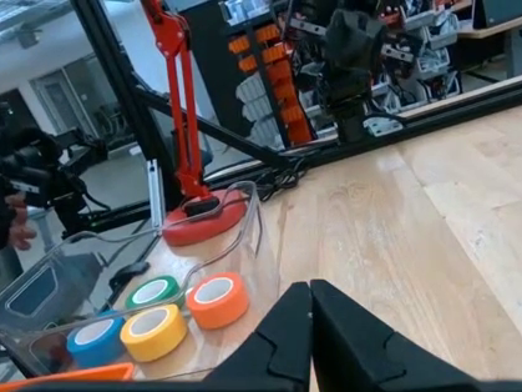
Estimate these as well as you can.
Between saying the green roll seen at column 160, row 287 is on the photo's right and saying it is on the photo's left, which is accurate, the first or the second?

The second.

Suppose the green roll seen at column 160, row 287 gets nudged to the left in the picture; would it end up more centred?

No.

